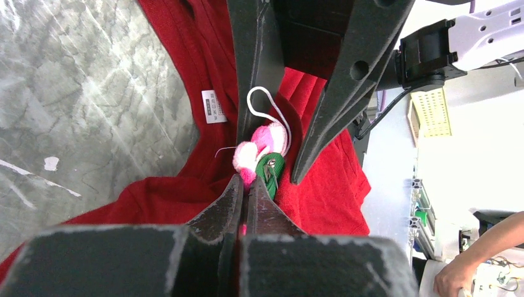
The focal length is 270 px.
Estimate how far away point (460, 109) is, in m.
1.001
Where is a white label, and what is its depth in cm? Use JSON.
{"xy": [212, 106], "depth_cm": 20.6}
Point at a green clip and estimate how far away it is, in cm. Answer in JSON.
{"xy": [270, 167], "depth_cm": 15.5}
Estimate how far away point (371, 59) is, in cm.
11.8
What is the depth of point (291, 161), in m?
0.172
